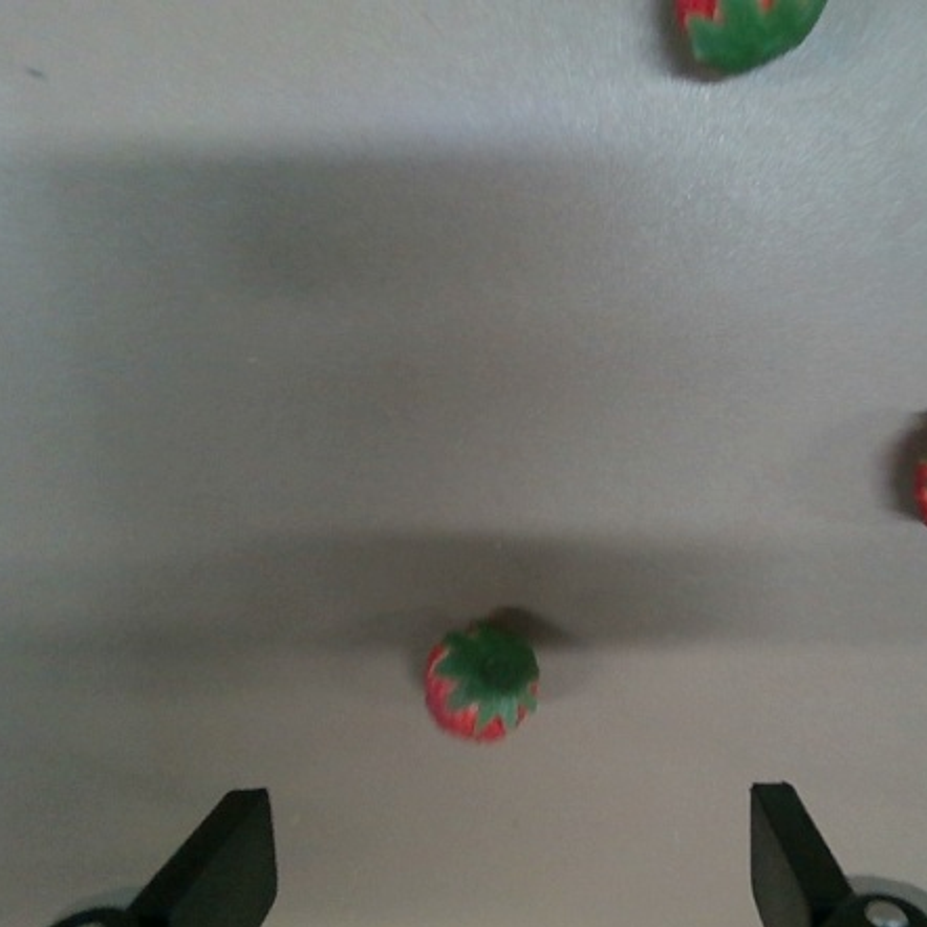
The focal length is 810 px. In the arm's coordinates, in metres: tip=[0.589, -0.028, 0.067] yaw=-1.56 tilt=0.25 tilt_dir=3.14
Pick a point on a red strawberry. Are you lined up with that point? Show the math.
Red strawberry: pixel (737, 36)
Going straight down, the gripper lands at: (528, 614)
Error right in the image ≈ 0.047 m
Error up in the image ≈ 0.146 m
Image right, in the arm's axes = (cos(yaw), sin(yaw)) = (cos(-1.56), sin(-1.56)) = (0.011, -1.000)
Image up, in the arm's axes = (-sin(yaw), cos(yaw)) = (1.000, 0.011)
Move = error right × image right + error up × image up = 0.047 × (0.011, -1.000) + 0.146 × (1.000, 0.011) = (0.147, -0.045) m
Target = tip + move = (0.589, -0.028) + (0.147, -0.045) = (0.736, -0.073) m
Length of the move = √(0.147² + (-0.045)²) = 0.154 m
Lined up (within 0.02 m)? 0.154 ≥ 0.02, so no
